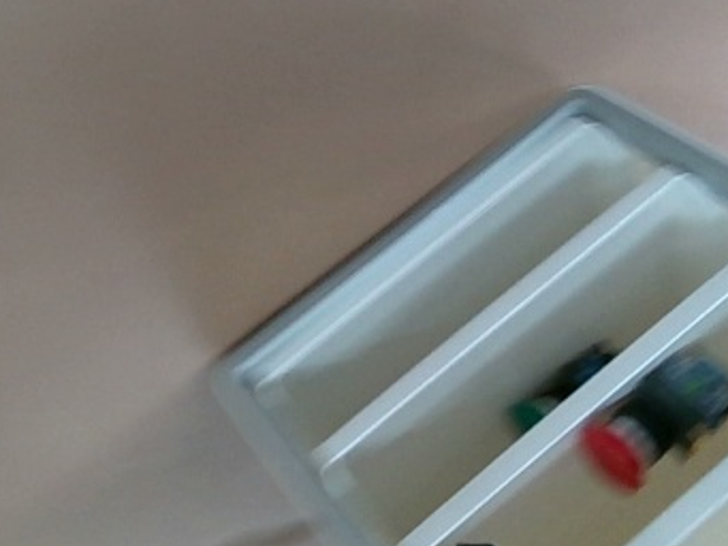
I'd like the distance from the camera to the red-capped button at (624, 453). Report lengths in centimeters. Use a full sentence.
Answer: The depth of the red-capped button at (624, 453) is 42.1 cm.
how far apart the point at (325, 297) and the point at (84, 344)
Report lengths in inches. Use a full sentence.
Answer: distance from the point at (325, 297) to the point at (84, 344) is roughly 5.4 in
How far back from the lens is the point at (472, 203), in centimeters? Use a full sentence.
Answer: The point at (472, 203) appears at a camera distance of 48.8 cm.
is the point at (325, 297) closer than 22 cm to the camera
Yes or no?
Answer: No
